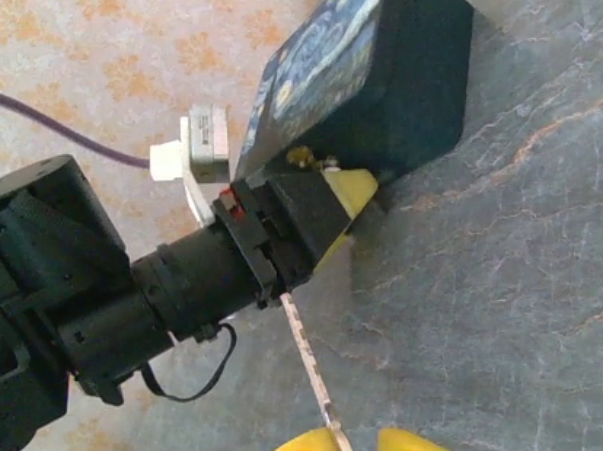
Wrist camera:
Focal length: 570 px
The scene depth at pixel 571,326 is 8.8 inches.
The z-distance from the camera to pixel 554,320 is 9.1 inches.
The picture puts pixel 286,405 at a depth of 15.8 inches.
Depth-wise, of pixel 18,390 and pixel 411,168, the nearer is pixel 18,390.
